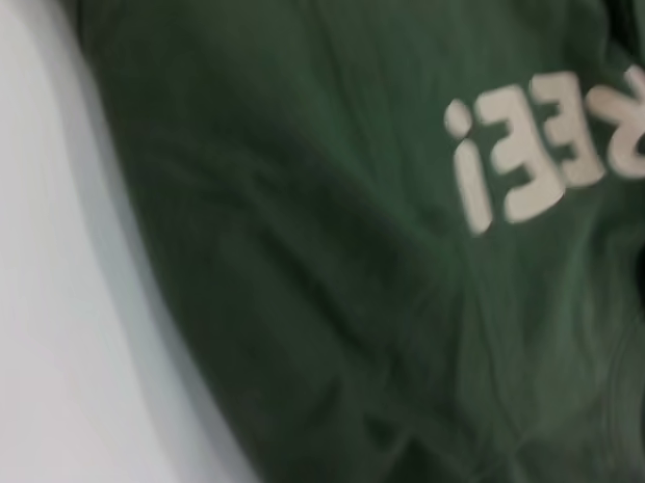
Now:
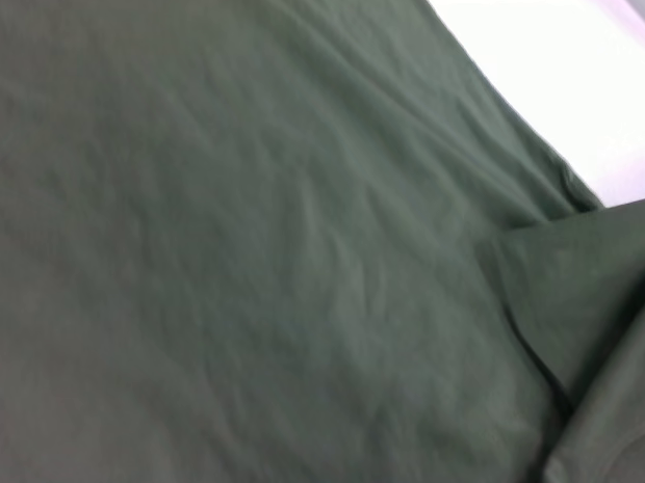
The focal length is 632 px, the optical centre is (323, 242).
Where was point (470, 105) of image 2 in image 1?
out of view
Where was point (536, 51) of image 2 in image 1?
out of view
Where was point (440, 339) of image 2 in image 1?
[485, 34]
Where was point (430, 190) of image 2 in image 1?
out of view
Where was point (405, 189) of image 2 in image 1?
out of view
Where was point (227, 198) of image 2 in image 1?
out of view
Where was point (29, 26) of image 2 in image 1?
out of view
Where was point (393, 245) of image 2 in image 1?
out of view
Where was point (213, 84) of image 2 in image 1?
out of view
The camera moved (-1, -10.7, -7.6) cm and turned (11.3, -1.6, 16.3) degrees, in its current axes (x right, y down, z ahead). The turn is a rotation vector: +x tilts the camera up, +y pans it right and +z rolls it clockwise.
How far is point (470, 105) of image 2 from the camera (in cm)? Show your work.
In image 1: out of view, so can't triangulate
Depth ≈ 48.9 cm
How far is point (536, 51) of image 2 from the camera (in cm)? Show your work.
In image 1: out of view, so can't triangulate
Depth ≈ 60.4 cm
